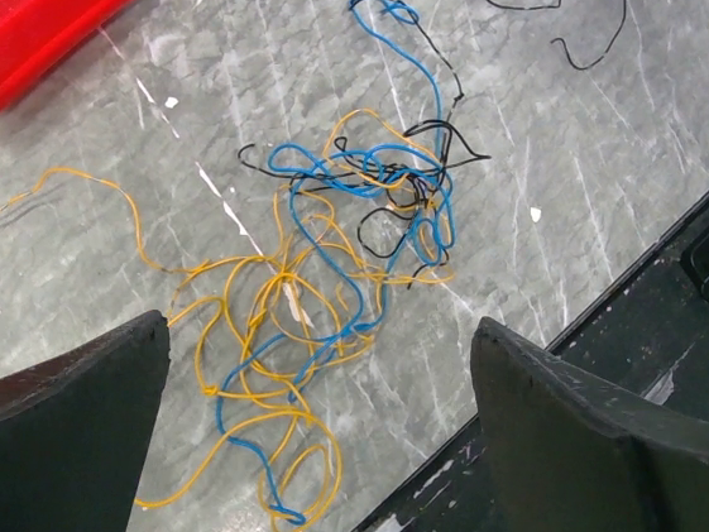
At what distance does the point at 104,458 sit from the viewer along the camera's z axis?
0.107 m

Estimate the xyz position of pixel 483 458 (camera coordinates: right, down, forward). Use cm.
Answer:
(7.8, 11.6, 33.1)

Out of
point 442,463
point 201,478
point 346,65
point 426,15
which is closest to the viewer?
point 201,478

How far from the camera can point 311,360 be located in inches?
11.98

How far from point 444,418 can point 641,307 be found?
0.172 metres

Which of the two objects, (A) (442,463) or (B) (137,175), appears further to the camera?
(A) (442,463)

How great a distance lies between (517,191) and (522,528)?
0.968 feet

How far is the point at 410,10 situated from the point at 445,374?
24.4cm

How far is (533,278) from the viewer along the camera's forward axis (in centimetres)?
36.5

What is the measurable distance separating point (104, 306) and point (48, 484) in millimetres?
209

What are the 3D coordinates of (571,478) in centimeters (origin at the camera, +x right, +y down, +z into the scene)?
(3.4, 3.3, 8.5)

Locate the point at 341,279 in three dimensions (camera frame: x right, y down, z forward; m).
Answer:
(-0.008, 0.008, 0.323)

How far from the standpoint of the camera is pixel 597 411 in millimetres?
84

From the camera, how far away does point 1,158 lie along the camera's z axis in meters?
0.276

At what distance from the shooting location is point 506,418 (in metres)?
0.118

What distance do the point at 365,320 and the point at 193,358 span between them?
100 millimetres

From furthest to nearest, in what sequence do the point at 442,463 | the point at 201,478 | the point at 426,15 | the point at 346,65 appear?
the point at 426,15 → the point at 346,65 → the point at 442,463 → the point at 201,478

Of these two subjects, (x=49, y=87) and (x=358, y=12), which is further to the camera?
(x=358, y=12)

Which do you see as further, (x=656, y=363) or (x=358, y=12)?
(x=656, y=363)

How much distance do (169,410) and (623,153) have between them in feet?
1.184

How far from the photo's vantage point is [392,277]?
1.093 ft

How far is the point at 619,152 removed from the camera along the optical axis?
40.9 centimetres

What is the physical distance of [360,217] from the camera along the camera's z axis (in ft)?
1.094
